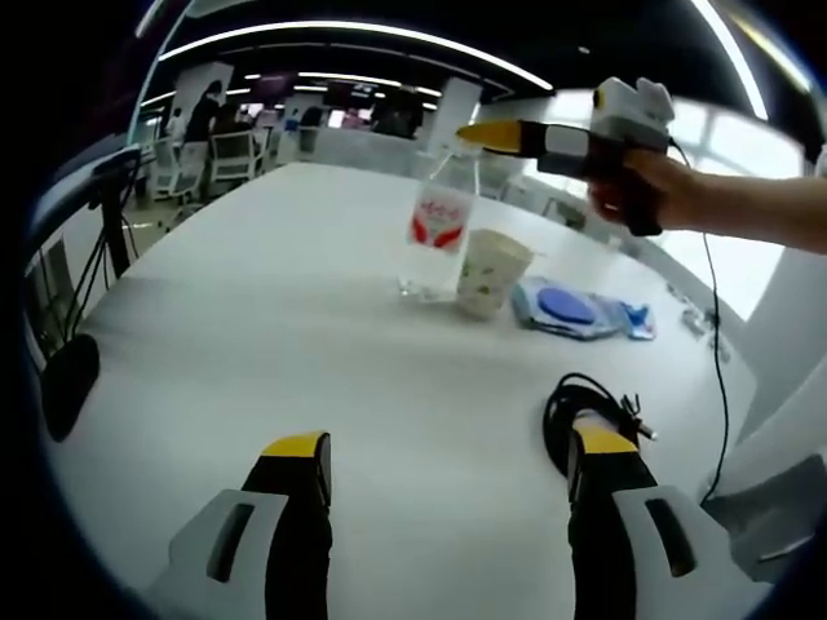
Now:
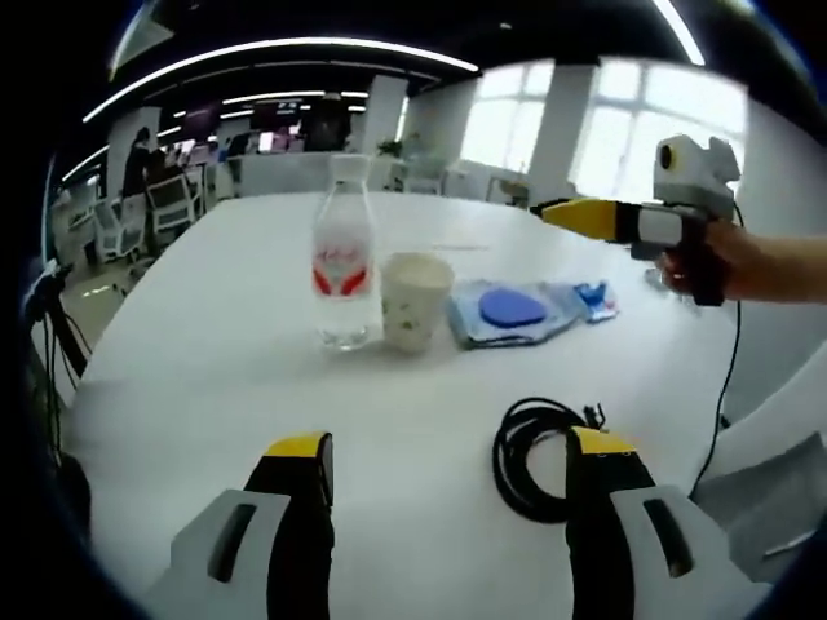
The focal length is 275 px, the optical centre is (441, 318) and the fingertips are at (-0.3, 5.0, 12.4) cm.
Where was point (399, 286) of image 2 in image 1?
[490, 251]
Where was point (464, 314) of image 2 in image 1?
[528, 299]
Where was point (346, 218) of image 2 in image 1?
[456, 181]
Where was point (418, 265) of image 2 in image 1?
[506, 241]
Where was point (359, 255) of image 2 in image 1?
[460, 216]
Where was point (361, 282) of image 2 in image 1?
[454, 240]
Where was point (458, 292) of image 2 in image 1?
[522, 281]
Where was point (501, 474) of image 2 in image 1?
[550, 434]
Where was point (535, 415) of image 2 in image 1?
[582, 392]
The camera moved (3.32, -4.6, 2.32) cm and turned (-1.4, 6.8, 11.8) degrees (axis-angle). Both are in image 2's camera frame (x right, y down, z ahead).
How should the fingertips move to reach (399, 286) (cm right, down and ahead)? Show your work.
In image 1: (490, 251)
Lens distortion: small
Without the rotation = (490, 251) rotated by (1.4, -6.8, -11.8) degrees = (442, 239)
Parallax in y = 239 - 286 = -47 px
Pixels from centre = 239 - 318 = -79 px
Depth = (focal length · move down - pixels from centre · move ahead) / parallax = (275 · (-4.6) - (-79) · 2.32) / (-47) = (-1265 - (-183.28)) / (-47) = -1081.72 / (-47) = 23.0 cm
Right of the camera = (x - centre x) · depth / focal length = (399 - 441) · 23.0 / 275 = -3.5 cm
Down from the camera = (y - centre y) · depth / focal length = (286 - 318) · 23.0 / 275 = -2.7 cm
From the fingertips = (right, down, depth) - fingertips = (-3.5, -2.7, 23.0) - (-0.3, 5.0, 12.4) = (-3.2, -7.7, 10.6) cm
Between the fingers? no
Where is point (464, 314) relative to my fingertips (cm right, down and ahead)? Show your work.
In image 1: (528, 299)
Lens distortion: small
Without the rotation = (528, 299) rotated by (1.4, -6.8, -11.8) degrees = (487, 279)
Parallax in y = 279 - 314 = -35 px
Pixels from centre = 279 - 318 = -39 px
Depth = (focal length · move down - pixels from centre · move ahead) / parallax = (275 · (-4.6) - (-39) · 2.32) / (-35) = (-1265 - (-90.48)) / (-35) = -1174.52 / (-35) = 33.6 cm
Right of the camera = (x - centre x) · depth / focal length = (464 - 441) · 33.6 / 275 = 2.8 cm
Down from the camera = (y - centre y) · depth / focal length = (314 - 318) · 33.6 / 275 = -0.5 cm
From the fingertips = (right, down, depth) - fingertips = (2.8, -0.5, 33.6) - (-0.3, 5.0, 12.4) = (3.1, -5.5, 21.2) cm
Between the fingers? no
